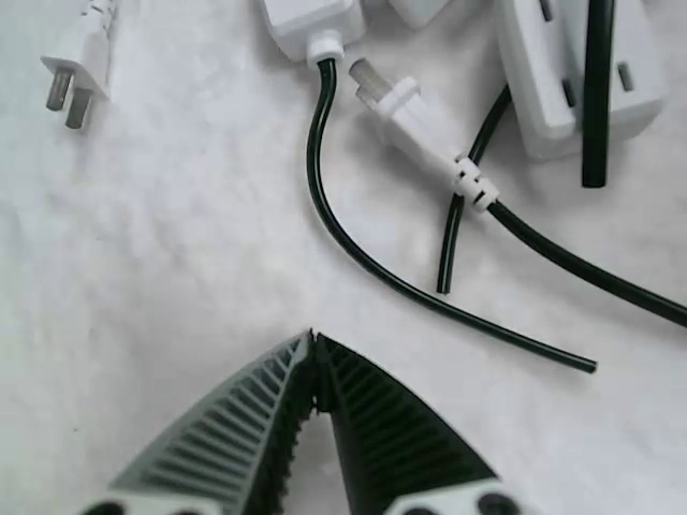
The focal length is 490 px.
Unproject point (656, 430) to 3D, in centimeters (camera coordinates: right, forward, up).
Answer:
(7.4, 11.2, -4.1)

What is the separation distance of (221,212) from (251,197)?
0.01 meters

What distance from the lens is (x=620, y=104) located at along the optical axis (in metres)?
0.11

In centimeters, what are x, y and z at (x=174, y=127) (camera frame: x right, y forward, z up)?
(-4.8, 14.9, 3.8)

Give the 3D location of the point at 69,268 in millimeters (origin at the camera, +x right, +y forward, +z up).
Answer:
(-84, 156, -5)

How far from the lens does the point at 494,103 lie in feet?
0.41

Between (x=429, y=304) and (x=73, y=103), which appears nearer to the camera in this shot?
(x=429, y=304)

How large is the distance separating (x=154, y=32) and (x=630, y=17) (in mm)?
131

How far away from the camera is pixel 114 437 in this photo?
14.7 cm

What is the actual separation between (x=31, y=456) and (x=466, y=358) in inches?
5.45

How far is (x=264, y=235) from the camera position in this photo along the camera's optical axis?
0.456ft

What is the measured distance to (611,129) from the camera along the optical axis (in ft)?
0.36

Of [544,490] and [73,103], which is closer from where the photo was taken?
[544,490]

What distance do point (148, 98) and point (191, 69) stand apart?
0.02 meters

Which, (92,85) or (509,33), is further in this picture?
(92,85)

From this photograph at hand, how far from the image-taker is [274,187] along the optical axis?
0.14 m

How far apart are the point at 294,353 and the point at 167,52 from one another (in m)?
0.10

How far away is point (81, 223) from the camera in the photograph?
0.511ft

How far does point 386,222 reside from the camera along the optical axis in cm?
13.0

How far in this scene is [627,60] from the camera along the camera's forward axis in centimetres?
10.7

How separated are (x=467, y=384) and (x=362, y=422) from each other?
0.124 ft
